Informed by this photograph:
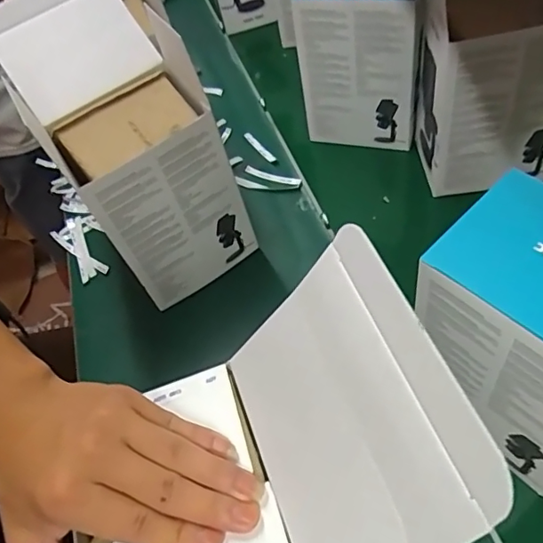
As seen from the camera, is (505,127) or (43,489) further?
(505,127)

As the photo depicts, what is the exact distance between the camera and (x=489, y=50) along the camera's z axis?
0.51 metres

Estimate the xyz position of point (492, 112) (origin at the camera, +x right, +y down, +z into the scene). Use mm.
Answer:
(251, -181, 584)

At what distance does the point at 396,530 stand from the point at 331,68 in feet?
1.90

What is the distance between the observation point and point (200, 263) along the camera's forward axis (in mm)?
637

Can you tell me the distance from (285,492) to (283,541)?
0.02m

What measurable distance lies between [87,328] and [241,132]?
375 mm

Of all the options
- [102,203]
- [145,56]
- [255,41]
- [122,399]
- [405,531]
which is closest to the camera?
[405,531]

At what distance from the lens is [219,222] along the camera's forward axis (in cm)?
60.8

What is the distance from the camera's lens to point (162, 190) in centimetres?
52.1

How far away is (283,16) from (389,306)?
85.3cm

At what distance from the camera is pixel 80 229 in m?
0.76

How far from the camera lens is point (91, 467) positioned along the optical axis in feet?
0.88

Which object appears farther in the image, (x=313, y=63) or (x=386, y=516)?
(x=313, y=63)

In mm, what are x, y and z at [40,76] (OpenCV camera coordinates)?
(-241, -203, 528)

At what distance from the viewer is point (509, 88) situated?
560 mm

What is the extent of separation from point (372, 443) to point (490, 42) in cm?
42.9

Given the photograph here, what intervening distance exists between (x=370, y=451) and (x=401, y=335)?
5.9cm

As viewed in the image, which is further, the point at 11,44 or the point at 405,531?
the point at 11,44

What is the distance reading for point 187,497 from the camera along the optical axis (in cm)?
28.9

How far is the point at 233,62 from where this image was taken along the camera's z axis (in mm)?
940

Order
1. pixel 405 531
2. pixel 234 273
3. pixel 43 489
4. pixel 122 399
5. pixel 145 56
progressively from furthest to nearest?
pixel 234 273 > pixel 145 56 > pixel 122 399 > pixel 43 489 > pixel 405 531

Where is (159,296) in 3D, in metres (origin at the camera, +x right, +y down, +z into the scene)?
(-0.134, 0.029, 0.628)
